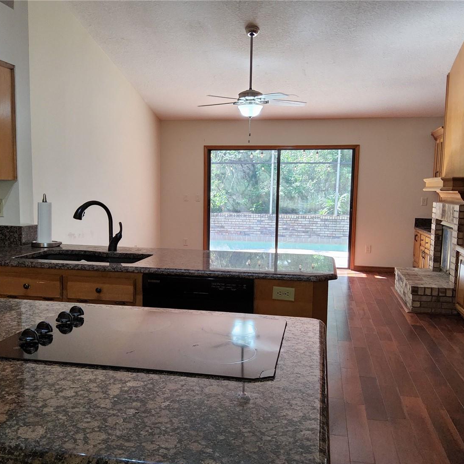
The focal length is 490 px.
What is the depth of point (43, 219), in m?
3.396
